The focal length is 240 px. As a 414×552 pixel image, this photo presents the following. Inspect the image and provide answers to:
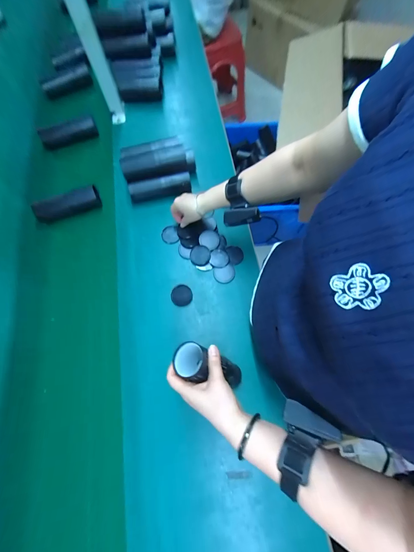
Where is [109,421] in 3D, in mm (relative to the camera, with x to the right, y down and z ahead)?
(-241, 358, 600)

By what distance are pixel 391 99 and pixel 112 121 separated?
2.737 ft

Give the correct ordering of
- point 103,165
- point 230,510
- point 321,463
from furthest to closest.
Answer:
point 103,165 → point 230,510 → point 321,463

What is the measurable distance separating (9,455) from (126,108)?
97.9cm

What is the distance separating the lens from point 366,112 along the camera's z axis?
24.6 centimetres

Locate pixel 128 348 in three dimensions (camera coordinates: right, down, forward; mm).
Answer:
(-211, 196, 657)

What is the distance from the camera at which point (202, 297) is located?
1.873 ft

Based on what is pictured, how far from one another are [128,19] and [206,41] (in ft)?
2.276

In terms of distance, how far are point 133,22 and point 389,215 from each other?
4.641 ft

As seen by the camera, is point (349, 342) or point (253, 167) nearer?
point (349, 342)

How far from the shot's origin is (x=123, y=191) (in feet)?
2.161

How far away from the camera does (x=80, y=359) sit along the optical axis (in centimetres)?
62.4

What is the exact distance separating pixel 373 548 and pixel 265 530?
0.940 feet

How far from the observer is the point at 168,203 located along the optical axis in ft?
2.244

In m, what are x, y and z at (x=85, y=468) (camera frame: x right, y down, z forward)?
(-0.281, 0.444, 0.563)

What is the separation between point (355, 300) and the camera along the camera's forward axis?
0.187m

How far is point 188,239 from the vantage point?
0.617 meters

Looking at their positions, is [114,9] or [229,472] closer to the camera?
[229,472]

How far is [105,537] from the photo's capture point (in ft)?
1.916

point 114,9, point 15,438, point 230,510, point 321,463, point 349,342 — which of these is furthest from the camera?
point 114,9

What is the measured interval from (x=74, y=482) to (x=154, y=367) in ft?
0.956

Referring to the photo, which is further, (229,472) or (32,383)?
(32,383)

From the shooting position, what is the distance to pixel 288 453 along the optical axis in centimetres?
28.7
